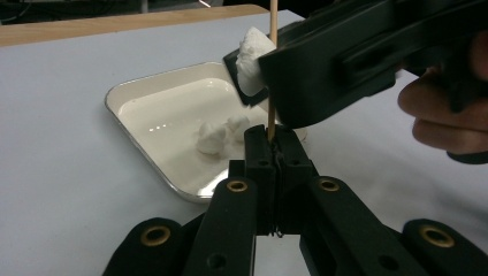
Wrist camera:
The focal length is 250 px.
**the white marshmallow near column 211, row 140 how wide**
Roughly 2.1 cm.

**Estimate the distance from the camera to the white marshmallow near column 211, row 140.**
Roughly 21.5 cm.

